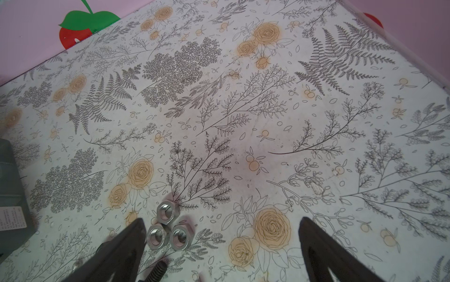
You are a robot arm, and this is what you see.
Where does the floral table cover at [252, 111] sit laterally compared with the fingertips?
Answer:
4.1 centimeters to the right
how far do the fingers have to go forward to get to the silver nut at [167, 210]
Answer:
about 7.6 centimeters
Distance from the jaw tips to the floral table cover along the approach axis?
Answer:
about 15.3 centimeters
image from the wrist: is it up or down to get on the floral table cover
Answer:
up
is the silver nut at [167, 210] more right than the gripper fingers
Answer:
no
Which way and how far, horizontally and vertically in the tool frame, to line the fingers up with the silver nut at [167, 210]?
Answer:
6.9 centimeters to the left / 7.7 centimeters down
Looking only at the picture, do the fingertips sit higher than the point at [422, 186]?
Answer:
no
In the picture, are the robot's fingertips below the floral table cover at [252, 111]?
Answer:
yes
